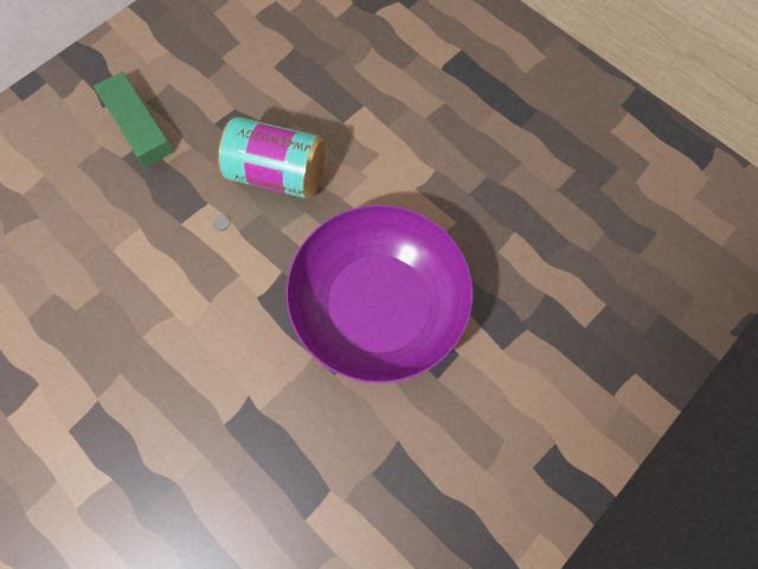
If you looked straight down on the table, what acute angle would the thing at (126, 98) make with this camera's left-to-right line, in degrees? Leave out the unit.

56

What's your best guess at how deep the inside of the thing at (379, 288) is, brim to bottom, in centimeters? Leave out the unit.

5.0

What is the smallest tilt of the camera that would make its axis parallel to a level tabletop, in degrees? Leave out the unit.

71

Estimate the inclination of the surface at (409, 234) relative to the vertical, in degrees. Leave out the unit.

43

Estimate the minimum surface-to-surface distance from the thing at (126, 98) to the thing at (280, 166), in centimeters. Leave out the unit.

8.3

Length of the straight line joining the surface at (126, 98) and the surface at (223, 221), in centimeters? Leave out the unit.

20.8

